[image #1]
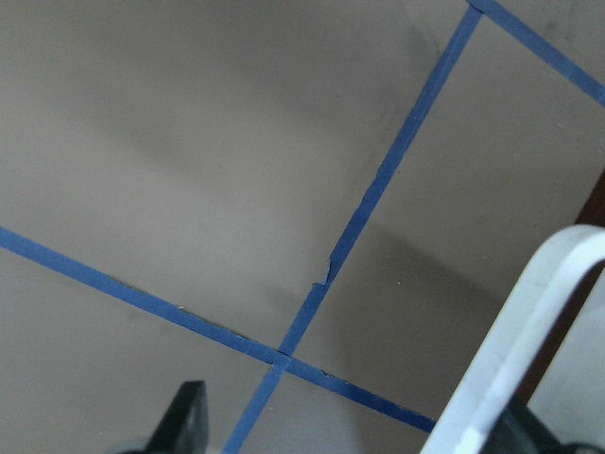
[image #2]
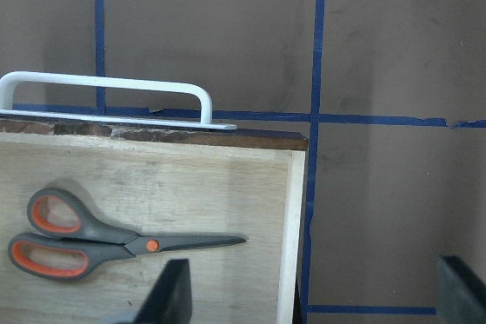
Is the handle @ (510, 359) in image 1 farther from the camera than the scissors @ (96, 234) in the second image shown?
no
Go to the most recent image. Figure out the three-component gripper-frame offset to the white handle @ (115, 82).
left 14.0 centimeters, up 7.1 centimeters and forward 15.9 centimeters
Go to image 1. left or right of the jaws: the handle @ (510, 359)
right
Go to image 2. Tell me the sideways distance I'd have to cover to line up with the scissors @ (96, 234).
left 17.0 centimeters
